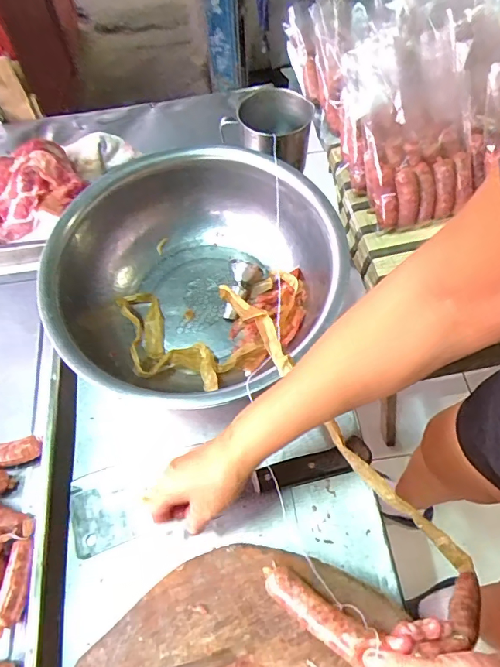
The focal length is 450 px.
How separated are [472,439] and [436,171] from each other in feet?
1.133

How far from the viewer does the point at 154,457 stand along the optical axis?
57.7cm

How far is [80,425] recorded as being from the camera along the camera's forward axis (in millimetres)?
605

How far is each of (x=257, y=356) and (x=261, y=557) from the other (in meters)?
0.259

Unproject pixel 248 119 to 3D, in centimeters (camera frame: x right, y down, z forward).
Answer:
(-0.2, -36.1, 76.4)

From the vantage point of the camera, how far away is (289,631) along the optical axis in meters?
0.401

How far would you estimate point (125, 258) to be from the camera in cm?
67.7

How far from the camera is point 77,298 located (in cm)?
60.8

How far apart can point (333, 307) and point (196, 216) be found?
0.283 meters

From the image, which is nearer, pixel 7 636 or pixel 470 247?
pixel 470 247

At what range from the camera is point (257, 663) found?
39.1cm

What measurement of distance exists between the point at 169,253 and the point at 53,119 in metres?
0.448

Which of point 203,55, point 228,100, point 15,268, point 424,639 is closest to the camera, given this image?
point 424,639

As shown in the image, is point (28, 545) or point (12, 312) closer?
point (28, 545)

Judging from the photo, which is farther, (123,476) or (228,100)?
(228,100)

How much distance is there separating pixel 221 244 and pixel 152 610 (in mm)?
494

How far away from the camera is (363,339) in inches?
14.70

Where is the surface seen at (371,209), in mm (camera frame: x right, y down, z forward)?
(172, -176, 641)

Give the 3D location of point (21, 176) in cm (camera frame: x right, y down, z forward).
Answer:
(-34.7, -23.8, 68.7)

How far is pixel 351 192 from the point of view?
2.193 ft

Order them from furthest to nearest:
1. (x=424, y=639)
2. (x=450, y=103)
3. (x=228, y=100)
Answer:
(x=228, y=100), (x=450, y=103), (x=424, y=639)

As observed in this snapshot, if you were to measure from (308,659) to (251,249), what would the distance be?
51.0cm

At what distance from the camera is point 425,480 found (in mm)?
918
